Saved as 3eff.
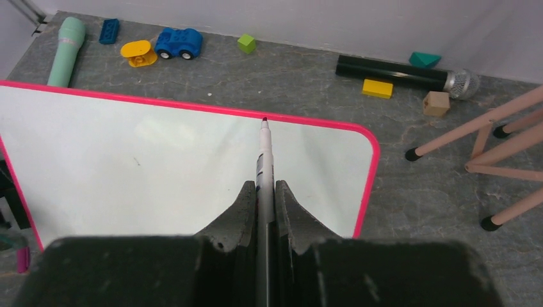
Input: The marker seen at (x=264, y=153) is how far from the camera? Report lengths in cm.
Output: 16.1 centimetres.
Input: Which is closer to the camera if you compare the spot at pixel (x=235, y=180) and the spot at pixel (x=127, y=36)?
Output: The spot at pixel (x=235, y=180).
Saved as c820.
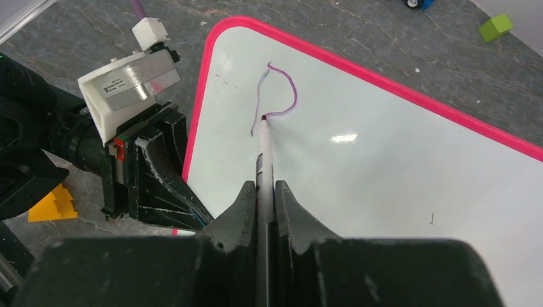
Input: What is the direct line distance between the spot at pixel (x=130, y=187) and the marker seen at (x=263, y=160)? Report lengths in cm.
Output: 13.8 centimetres.
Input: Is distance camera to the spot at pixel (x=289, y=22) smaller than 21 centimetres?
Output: No.
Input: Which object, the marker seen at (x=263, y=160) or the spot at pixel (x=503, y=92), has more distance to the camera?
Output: The spot at pixel (x=503, y=92).
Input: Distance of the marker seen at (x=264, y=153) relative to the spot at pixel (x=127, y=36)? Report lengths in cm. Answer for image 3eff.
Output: 61.9 centimetres.
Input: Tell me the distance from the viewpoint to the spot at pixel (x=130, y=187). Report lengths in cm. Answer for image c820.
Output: 23.0 centimetres.
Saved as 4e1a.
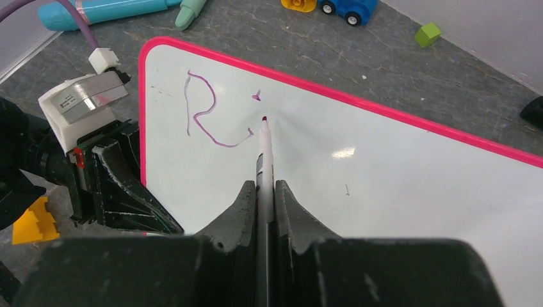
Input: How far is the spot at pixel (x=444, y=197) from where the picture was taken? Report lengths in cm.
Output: 19.6 centimetres.
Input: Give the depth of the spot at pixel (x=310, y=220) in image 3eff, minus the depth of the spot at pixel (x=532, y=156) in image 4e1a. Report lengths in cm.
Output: -7.8 centimetres.
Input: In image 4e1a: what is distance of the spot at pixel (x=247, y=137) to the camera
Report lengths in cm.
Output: 21.9 centimetres.
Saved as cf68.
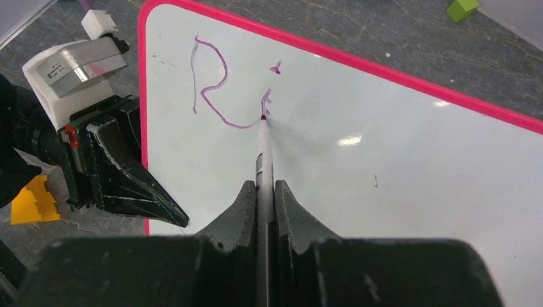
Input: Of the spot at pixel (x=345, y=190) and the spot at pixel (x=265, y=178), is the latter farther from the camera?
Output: No.
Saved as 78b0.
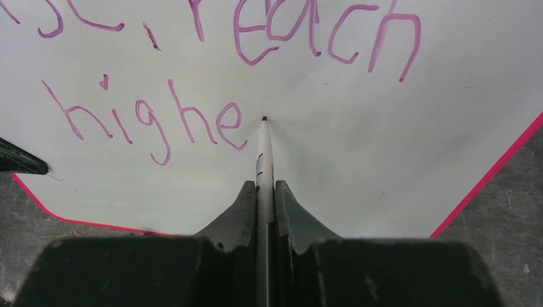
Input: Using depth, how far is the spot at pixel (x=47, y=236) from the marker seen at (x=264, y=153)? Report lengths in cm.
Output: 34.8 centimetres.
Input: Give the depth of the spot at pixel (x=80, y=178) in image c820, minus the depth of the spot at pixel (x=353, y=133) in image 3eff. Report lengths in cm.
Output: 14.2 centimetres.
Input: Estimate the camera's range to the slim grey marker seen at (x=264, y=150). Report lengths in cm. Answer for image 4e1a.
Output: 16.1 centimetres.
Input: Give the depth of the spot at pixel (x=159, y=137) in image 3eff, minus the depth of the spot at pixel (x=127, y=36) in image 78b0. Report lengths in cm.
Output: 10.1 centimetres.
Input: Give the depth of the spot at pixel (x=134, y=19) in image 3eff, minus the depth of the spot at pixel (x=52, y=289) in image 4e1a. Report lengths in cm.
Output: 59.6 centimetres.
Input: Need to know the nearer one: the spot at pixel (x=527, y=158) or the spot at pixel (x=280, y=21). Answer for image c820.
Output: The spot at pixel (x=527, y=158).
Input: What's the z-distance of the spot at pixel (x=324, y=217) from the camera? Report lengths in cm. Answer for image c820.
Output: 21.4 centimetres.
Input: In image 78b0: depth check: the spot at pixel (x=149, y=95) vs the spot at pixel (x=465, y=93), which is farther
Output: The spot at pixel (x=149, y=95).
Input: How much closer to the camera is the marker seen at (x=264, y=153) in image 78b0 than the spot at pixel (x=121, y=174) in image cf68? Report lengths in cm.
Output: 9.1 centimetres.
